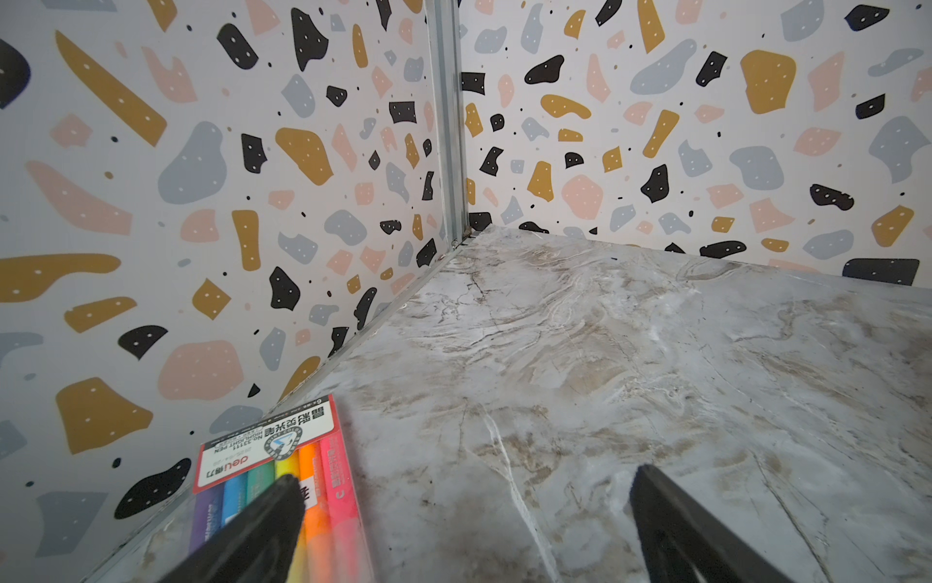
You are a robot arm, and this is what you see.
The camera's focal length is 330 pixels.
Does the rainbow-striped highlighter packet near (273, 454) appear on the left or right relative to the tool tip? Left, no doubt.
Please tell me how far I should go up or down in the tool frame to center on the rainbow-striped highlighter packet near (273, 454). Shift 10.0cm down.
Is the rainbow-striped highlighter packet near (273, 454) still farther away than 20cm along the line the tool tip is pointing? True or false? False.
